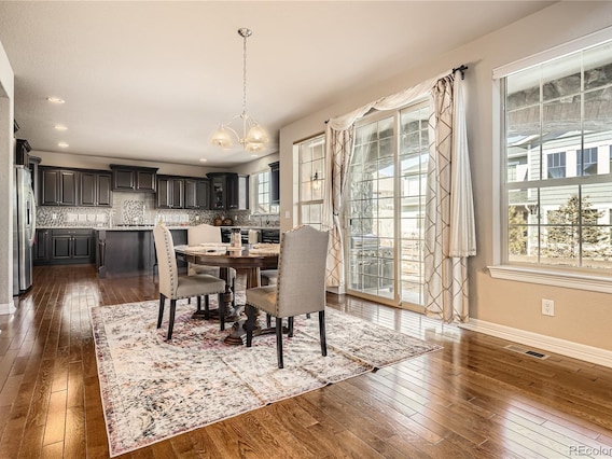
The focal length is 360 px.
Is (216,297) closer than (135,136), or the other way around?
(216,297)

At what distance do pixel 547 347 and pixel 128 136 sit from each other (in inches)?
278

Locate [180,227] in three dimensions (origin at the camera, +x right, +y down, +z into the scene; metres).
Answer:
(-2.64, -0.03, 7.34)

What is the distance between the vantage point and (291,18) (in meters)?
2.90

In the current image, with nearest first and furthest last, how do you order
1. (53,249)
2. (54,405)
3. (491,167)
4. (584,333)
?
(54,405) < (584,333) < (491,167) < (53,249)

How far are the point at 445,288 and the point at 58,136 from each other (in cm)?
723

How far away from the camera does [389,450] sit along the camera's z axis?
5.09 ft

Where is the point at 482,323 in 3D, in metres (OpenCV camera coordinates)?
(1.60, 0.86, 3.30)

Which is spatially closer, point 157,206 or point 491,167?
point 491,167

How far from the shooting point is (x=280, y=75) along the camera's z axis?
13.2 feet

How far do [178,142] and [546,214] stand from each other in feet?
21.2

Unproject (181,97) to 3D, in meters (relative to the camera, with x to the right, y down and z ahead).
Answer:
(-1.67, -1.76, 4.68)

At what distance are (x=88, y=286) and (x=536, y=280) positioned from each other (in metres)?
5.78

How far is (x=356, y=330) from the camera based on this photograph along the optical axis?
3.26 metres

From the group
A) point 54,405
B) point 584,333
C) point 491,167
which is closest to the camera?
point 54,405

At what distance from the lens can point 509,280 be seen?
313 centimetres

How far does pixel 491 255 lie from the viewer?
3.24m

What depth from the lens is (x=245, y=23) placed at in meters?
2.94

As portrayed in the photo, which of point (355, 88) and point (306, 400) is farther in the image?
point (355, 88)

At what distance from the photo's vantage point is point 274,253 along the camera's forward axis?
2770 mm

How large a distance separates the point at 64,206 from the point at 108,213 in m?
0.94

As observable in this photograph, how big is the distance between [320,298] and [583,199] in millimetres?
2162

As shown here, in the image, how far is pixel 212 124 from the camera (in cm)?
595
